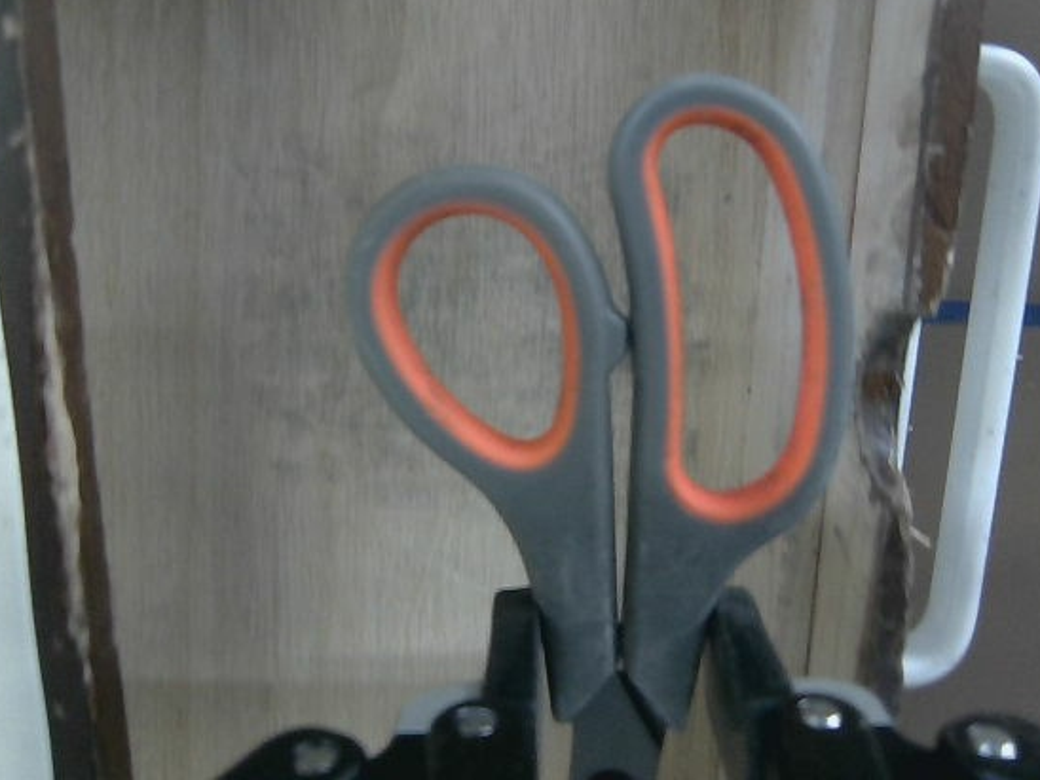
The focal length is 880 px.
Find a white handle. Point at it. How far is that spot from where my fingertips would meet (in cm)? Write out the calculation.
Where the fingertips would meet: pixel (621, 644), depth ≈ 16.0 cm
White handle: pixel (938, 642), depth ≈ 24.1 cm
Forward = object depth − fingertip depth = 24.1 − 16.0 = 8.1 cm
Right of the fingertips ≈ 9.3 cm
Down from the fingertips ≈ 2.8 cm
Total distance = √(forward² + right² + down²) = √(8.1² + 9.3² + 2.8²) = 12.6 cm
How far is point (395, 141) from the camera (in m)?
0.24
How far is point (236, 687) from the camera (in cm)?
26.2
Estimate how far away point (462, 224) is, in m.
0.24
